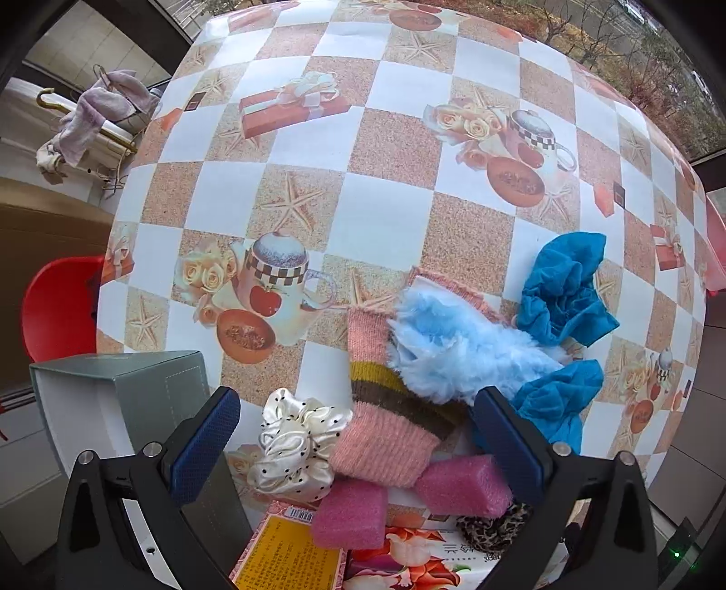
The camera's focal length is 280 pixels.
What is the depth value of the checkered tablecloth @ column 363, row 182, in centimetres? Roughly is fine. approx. 19 cm
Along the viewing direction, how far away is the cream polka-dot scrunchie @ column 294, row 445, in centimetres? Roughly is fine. approx. 14 cm
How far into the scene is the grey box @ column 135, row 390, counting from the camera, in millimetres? approx. 125 mm
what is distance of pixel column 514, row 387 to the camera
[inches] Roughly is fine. approx. 5 in
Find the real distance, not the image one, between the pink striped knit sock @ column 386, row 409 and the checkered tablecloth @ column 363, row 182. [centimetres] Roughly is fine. approx. 16 cm
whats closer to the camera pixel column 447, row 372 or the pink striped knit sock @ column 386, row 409 pixel column 447, row 372
